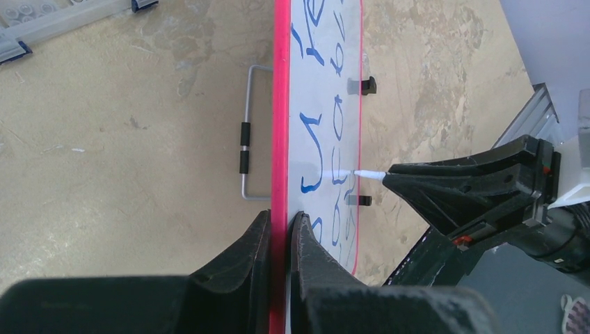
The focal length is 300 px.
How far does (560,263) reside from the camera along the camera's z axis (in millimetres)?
231

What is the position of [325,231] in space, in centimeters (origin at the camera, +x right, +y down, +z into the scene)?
(1.7, 4.1, 20.0)

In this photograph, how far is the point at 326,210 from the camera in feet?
0.65

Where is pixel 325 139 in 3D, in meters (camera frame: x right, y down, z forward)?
(0.016, -0.019, 0.193)

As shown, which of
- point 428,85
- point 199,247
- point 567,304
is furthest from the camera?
point 567,304

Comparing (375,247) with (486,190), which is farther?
(375,247)

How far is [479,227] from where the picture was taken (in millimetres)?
245

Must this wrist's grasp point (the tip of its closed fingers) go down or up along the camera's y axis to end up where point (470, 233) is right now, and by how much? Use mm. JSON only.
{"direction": "down", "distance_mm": 31}

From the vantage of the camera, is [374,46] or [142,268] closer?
[142,268]

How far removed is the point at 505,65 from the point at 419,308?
686 mm

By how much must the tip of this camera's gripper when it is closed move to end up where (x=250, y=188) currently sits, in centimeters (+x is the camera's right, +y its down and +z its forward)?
(-4.8, -0.2, 19.7)

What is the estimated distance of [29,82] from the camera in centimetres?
25.6

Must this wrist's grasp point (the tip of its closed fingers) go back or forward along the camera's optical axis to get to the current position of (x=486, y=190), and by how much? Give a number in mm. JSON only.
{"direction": "forward", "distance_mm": 76}

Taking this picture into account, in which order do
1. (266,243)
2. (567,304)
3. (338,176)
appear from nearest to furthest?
(266,243)
(338,176)
(567,304)

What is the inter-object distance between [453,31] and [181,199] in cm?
49.9

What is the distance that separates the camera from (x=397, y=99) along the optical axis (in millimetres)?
443

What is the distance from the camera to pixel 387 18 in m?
0.43

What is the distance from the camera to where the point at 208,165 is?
0.32 metres

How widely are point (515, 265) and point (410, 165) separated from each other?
1.526 feet

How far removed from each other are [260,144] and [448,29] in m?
0.38

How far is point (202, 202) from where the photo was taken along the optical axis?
0.32 metres

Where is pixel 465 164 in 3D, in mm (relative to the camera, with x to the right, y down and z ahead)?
(145, -4, 260)

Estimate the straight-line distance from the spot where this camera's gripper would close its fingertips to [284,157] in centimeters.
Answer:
3.9

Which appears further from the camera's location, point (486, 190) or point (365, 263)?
point (365, 263)

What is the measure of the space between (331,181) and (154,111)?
201 millimetres

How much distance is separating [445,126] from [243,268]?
19.47 inches

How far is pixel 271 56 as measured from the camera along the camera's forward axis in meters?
0.35
